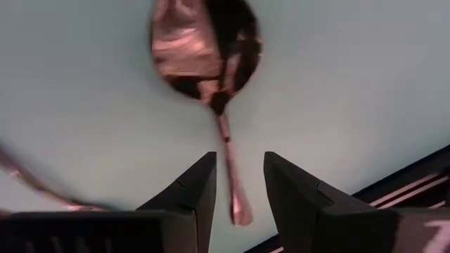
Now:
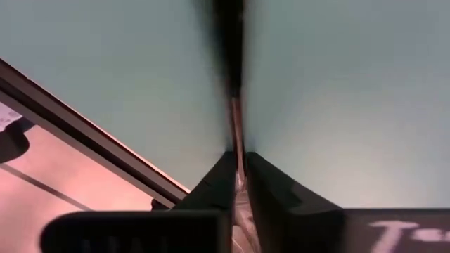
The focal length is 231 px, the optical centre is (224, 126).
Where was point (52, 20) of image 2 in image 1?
out of view
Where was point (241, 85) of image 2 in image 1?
moved
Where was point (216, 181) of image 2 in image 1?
on the gripper
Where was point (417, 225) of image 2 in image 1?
on the gripper
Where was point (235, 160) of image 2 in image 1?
on the gripper
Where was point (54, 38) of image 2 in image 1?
out of view
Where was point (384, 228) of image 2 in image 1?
on the gripper
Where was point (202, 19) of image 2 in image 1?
out of view
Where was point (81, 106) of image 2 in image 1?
out of view
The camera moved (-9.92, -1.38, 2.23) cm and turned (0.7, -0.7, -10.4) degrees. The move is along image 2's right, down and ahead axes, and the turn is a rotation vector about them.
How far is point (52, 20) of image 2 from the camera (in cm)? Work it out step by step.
Same point in image 1: out of view, so can't triangulate
Estimated depth ≈ 6.3 cm
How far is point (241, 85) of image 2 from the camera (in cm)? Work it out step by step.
Same point in image 1: it moved, so can't triangulate
Estimated depth ≈ 7.5 cm
